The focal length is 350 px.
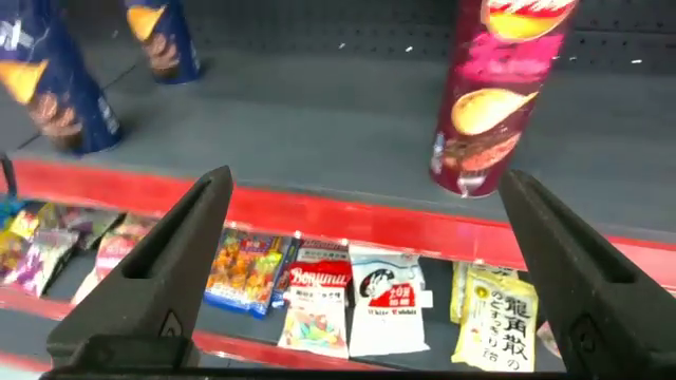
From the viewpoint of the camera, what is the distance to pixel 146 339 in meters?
0.07

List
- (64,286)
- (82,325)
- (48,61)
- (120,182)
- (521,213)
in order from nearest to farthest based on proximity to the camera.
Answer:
(82,325)
(521,213)
(48,61)
(120,182)
(64,286)

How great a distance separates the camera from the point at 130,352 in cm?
6.2

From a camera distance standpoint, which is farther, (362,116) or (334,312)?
(334,312)

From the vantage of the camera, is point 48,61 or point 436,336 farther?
point 436,336

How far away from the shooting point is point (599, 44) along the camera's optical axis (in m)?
0.45

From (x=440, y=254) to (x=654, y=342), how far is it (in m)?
0.24

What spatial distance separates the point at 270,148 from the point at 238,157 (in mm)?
35

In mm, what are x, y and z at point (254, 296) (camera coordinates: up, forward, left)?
(-199, 666, 157)

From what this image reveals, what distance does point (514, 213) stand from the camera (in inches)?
4.71

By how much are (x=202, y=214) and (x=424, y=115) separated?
34.2cm

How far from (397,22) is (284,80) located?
6.89 inches

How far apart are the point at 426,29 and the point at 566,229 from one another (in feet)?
1.47

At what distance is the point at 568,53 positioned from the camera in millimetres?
461

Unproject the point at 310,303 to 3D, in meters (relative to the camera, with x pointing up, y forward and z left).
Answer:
(-0.209, 0.653, 0.049)

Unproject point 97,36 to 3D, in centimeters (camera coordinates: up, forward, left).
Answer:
(26.8, 59.5, 40.9)

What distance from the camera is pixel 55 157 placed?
0.37m

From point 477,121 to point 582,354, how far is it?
0.630ft

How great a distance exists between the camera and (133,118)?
0.42 m

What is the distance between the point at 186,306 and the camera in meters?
0.09

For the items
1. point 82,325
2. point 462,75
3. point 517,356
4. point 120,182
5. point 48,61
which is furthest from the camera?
point 517,356

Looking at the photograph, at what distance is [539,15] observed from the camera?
0.639 ft

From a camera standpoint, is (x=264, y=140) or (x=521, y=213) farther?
(x=264, y=140)
